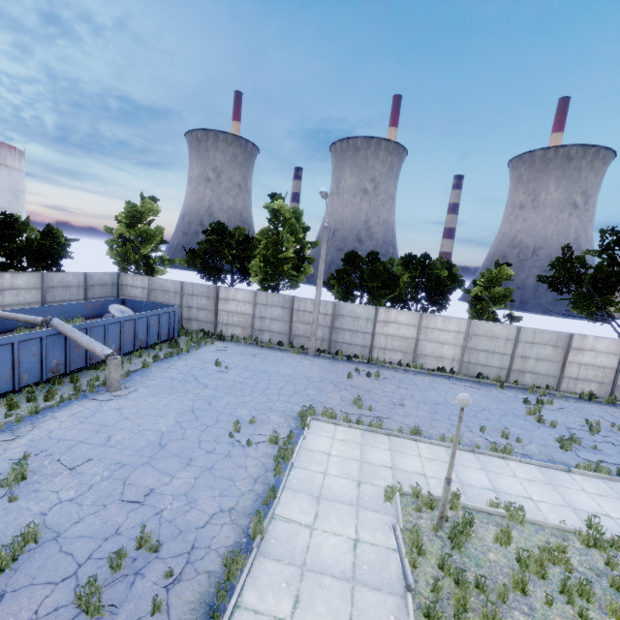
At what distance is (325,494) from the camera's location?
27.3 ft

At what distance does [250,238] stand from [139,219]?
359 inches

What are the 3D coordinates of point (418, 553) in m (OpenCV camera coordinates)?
(2.37, 5.34, 6.79)

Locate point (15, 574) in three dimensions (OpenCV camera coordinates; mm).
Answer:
(-5245, 4711, 5512)

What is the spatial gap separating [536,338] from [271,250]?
58.2 ft

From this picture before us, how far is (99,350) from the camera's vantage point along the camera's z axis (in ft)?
40.5

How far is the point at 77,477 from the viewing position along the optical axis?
794 centimetres

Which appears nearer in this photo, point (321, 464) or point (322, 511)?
point (322, 511)

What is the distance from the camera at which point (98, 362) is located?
597 inches

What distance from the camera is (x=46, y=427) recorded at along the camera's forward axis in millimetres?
9828

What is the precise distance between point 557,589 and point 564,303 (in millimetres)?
94210

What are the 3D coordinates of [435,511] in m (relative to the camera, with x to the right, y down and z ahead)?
(3.29, 5.30, 8.14)

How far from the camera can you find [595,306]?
2284cm

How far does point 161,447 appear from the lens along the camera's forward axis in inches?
375

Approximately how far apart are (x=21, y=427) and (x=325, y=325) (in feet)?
52.0

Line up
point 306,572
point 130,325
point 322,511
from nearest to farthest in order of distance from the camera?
point 306,572
point 322,511
point 130,325

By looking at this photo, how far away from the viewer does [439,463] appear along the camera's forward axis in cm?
1030

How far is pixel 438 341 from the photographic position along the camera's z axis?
20422 mm

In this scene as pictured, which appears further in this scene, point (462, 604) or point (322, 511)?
point (322, 511)

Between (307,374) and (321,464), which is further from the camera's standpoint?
(307,374)

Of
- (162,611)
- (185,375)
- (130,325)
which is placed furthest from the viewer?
(130,325)

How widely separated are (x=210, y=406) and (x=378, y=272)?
15.9 m

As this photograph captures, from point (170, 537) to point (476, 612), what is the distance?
616 centimetres
